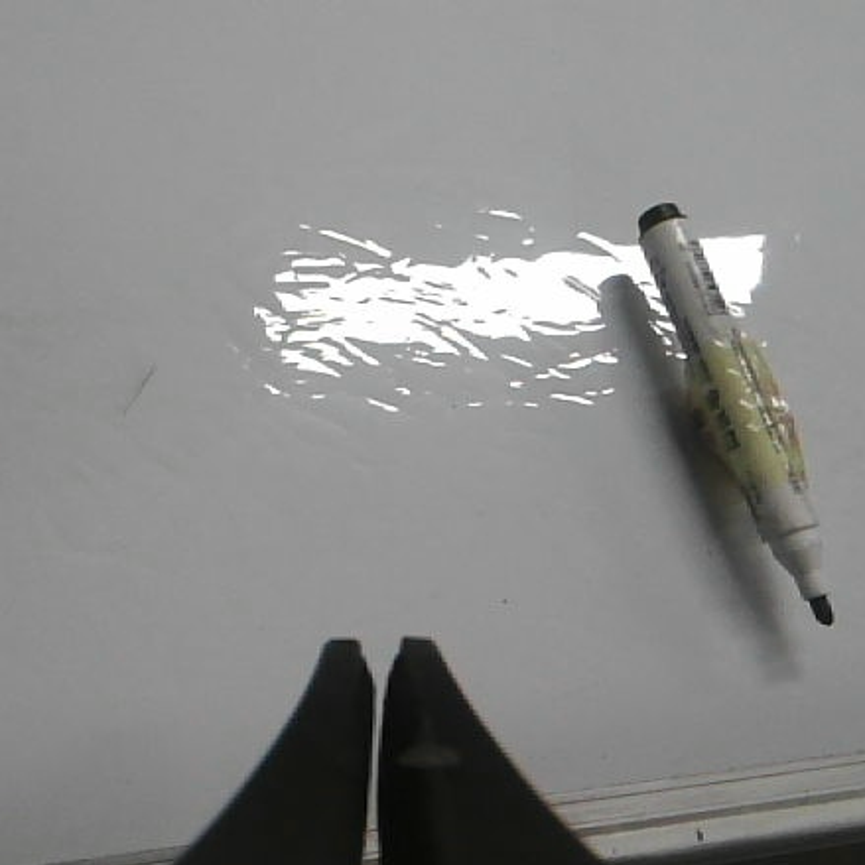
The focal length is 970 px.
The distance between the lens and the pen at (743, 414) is 26.9 cm.
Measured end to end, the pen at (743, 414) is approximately 12.1 cm.
